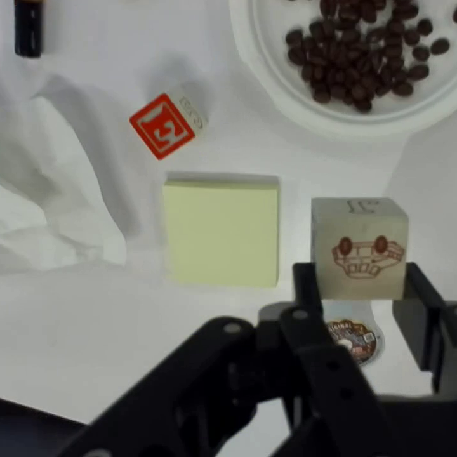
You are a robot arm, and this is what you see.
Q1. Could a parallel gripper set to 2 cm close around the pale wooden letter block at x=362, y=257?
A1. nope

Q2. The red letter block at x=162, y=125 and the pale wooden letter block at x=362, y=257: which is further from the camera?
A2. the red letter block

